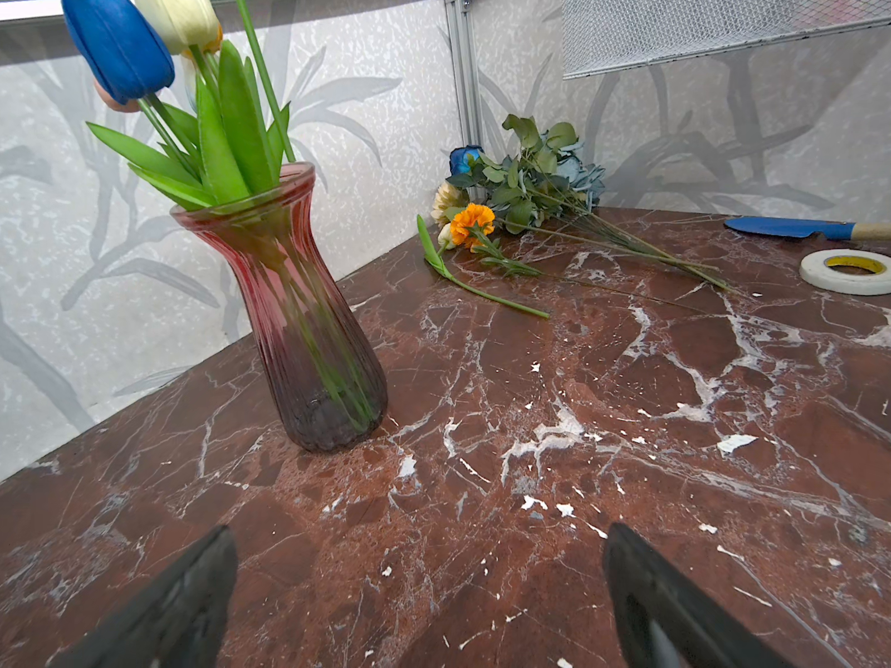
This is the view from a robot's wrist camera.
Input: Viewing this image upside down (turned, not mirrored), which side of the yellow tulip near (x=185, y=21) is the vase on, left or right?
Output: left
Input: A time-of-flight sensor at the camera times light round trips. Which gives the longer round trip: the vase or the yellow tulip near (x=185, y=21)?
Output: the vase
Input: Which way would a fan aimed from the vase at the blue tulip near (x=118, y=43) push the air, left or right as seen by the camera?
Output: left
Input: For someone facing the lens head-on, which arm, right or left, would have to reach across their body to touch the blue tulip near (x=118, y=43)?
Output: left
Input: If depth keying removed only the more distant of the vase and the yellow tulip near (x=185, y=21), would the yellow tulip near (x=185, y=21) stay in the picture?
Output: yes
